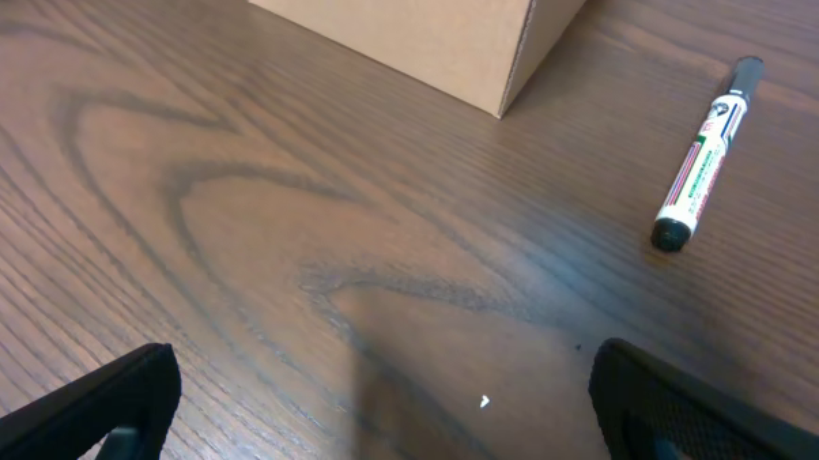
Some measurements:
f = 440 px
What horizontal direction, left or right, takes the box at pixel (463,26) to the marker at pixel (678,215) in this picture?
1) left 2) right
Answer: 2
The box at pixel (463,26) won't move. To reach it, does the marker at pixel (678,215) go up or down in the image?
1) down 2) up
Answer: 2
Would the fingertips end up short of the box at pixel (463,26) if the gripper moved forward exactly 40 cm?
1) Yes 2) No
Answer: 2
